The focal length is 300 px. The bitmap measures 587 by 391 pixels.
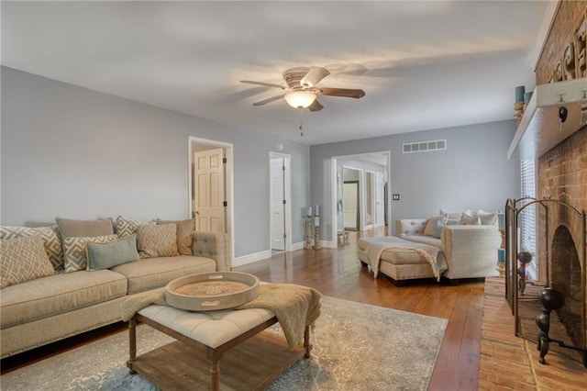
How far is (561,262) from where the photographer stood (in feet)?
6.40

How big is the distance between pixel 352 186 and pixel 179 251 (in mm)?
7294

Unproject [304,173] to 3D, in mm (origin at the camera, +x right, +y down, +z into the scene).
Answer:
(244, -498, 6855)

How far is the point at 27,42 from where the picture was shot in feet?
7.67

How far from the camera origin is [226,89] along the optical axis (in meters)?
3.37

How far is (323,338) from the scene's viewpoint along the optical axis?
7.91ft

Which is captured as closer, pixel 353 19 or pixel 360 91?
pixel 353 19

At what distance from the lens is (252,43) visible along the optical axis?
7.84 feet

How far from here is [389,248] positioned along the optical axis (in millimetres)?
4016

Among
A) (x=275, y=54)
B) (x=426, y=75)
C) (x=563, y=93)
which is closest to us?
(x=563, y=93)

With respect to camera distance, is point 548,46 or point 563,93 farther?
point 548,46

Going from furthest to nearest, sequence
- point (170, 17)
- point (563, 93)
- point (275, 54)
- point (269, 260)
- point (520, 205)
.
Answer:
point (269, 260)
point (520, 205)
point (275, 54)
point (170, 17)
point (563, 93)

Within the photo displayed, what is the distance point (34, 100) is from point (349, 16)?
10.0 feet

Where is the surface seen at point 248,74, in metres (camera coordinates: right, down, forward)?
(-0.45, -1.21, 2.97)

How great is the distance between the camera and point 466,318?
278 cm

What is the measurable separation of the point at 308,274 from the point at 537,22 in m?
3.65

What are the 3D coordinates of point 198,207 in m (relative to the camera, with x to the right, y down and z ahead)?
(-1.73, 0.23, 5.40)

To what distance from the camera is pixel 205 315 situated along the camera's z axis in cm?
169

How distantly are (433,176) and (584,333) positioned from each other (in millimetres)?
4309

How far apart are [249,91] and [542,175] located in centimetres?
298

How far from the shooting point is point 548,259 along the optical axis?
219cm

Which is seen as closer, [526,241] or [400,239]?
[526,241]

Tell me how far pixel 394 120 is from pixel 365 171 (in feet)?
16.4
